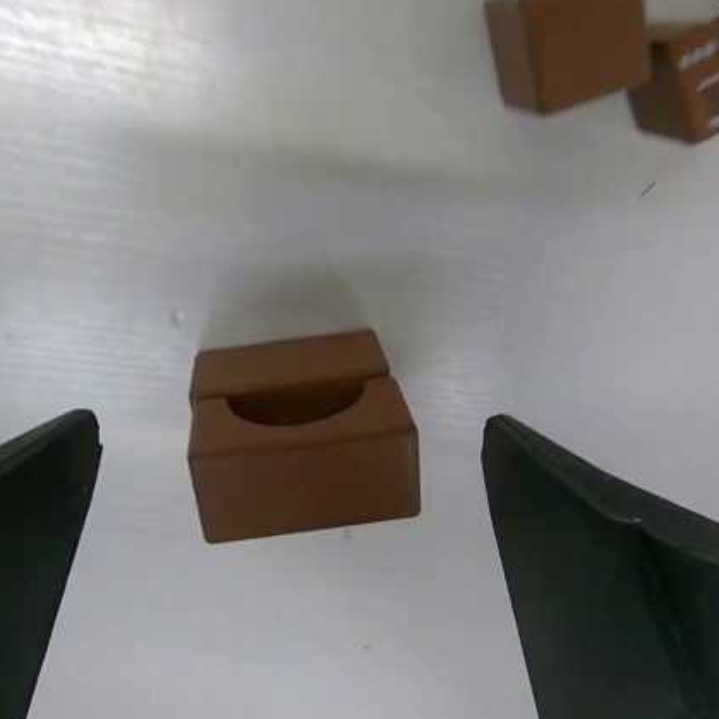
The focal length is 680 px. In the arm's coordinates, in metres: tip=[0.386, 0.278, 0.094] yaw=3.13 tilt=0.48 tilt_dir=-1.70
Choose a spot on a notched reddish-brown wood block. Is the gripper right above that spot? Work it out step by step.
Notched reddish-brown wood block: at (304, 431)
Where the gripper would land: (283, 311)
Gap right in the picture ≈ 0.004 m
Gap up in the picture ≈ -0.014 m
Picture right, in the arm's axes = (cos(yaw), sin(yaw)) = (cos(3.13), sin(3.13)) = (-1.000, 0.012)
Picture up, in the arm's axes = (-sin(yaw), cos(yaw)) = (-0.012, -1.000)
Move = gap right × picture right + gap up × picture up = 0.004 × (-1.000, 0.012) + (-0.014) × (-0.012, -1.000) = (-0.004, 0.014) m
New position = tip + move = (0.386, 0.278) + (-0.004, 0.014) = (0.382, 0.292) m
Length of the move = √((-0.004)² + 0.014²) = 0.015 m
Lined up (within 0.02 m)? 0.015 < 0.02, so yes
